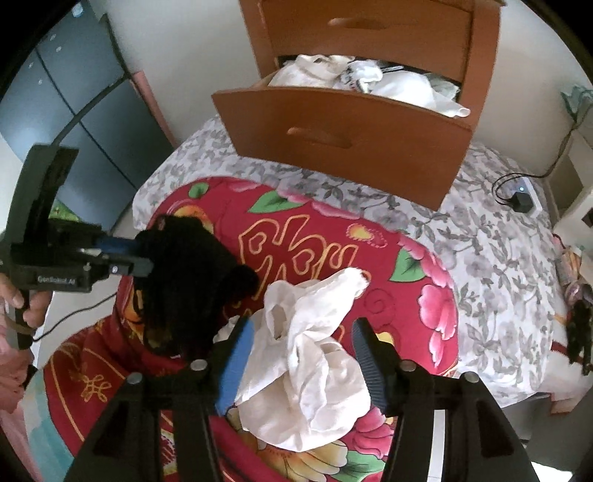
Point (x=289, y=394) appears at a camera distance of 12.8 centimetres.
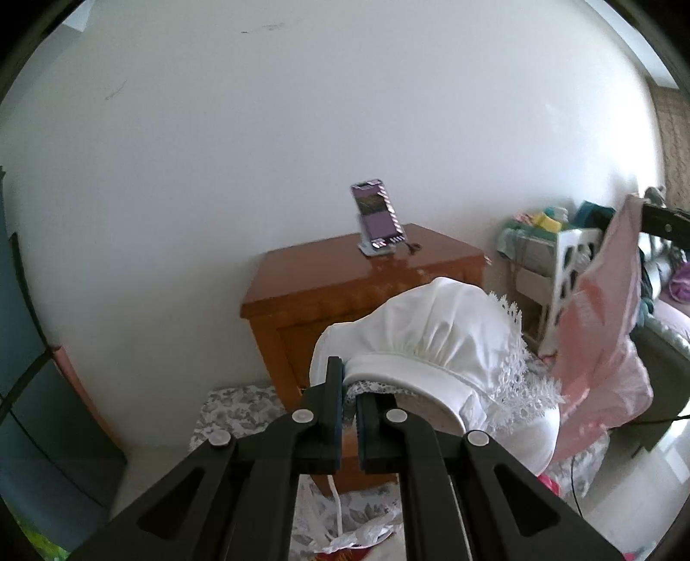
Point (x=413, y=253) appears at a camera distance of 53.1 centimetres.
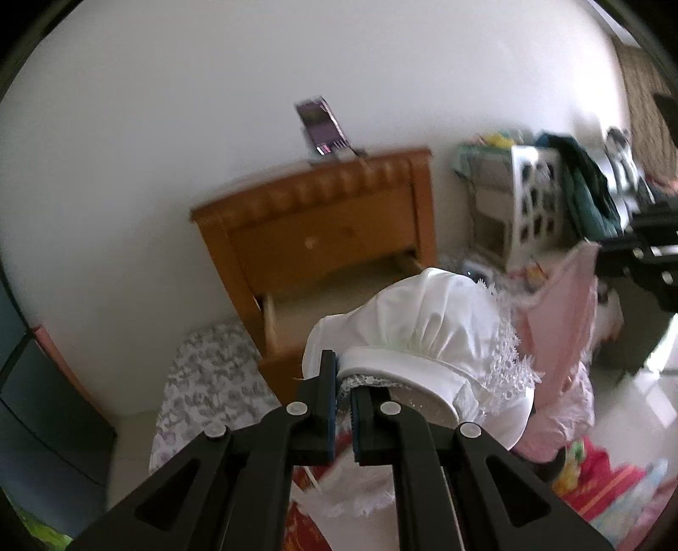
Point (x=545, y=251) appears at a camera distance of 81.5 centimetres.
